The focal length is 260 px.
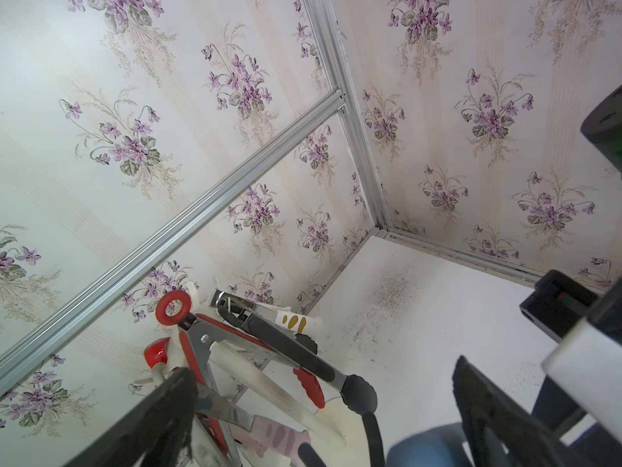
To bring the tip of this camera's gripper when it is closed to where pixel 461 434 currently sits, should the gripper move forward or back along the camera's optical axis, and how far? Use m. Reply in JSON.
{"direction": "forward", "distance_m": 0.033}

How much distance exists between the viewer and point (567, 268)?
1.740 feet

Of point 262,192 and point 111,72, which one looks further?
point 262,192

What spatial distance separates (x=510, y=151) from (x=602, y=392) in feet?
1.735

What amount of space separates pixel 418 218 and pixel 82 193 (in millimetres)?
741

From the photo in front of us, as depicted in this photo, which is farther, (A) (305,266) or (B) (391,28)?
(A) (305,266)

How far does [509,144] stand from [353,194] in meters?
0.396

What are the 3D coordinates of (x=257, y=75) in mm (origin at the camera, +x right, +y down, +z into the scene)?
(-104, -293, 524)

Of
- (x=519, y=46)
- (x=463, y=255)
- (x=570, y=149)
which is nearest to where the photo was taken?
(x=519, y=46)

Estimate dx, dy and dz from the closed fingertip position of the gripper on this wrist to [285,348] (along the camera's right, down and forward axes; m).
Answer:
(-0.029, 0.052, 0.154)

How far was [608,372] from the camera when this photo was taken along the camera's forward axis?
0.231 feet

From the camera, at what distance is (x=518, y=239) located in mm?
569

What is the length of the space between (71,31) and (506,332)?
820 mm

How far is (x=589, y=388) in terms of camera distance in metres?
0.074

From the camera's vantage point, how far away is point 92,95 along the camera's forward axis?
392mm

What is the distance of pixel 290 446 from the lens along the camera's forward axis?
0.804ft

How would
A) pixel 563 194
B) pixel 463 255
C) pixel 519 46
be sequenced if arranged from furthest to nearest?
pixel 463 255, pixel 563 194, pixel 519 46

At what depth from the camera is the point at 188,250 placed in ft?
1.706

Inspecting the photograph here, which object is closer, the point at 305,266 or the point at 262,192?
the point at 262,192

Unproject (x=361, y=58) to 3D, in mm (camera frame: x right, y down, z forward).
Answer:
(112, -360, 564)

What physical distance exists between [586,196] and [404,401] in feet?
1.536

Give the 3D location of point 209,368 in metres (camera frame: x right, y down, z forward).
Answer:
(-0.074, 0.093, 0.199)

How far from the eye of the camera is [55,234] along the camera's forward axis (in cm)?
40.1

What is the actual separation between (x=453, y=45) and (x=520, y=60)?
0.107 metres

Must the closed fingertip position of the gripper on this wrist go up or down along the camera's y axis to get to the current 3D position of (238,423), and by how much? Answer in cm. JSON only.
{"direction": "down", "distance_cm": 9.4}

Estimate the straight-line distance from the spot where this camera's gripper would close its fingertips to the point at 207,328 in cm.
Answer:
12.9

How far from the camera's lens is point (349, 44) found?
1.847 feet
